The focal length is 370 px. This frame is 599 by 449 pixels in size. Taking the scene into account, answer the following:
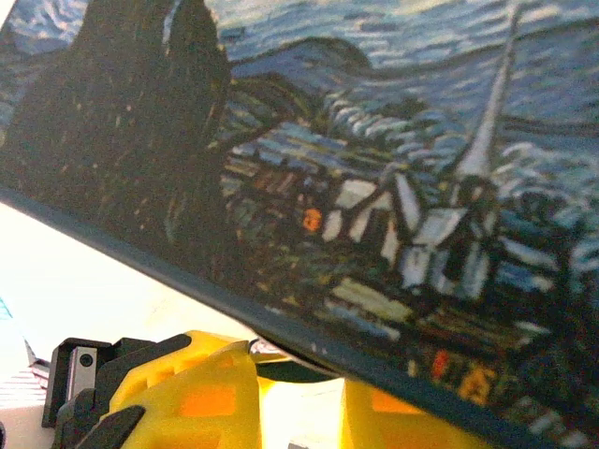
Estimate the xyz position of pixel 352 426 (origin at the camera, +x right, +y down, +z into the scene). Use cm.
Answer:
(1.0, 3.4, 6.2)

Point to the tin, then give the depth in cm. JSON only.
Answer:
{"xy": [374, 140], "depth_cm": 6.6}

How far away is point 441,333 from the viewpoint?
5.8 cm

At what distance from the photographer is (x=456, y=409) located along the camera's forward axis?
0.184ft

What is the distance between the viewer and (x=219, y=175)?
0.075 metres

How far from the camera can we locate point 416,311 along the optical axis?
2.37 inches

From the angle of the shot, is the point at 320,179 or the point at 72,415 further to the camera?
the point at 72,415

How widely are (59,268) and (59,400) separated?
0.295m

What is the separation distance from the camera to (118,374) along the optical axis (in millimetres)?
137

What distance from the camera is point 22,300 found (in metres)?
0.510

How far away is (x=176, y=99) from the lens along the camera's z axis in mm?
80

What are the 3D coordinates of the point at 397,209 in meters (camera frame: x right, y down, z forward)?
(0.018, -0.003, 0.063)

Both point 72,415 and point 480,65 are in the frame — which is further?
point 72,415

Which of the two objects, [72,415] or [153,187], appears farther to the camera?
[72,415]

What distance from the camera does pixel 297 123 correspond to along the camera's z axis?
0.071 metres

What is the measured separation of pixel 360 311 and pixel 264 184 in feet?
0.097

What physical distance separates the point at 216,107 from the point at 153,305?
296 mm
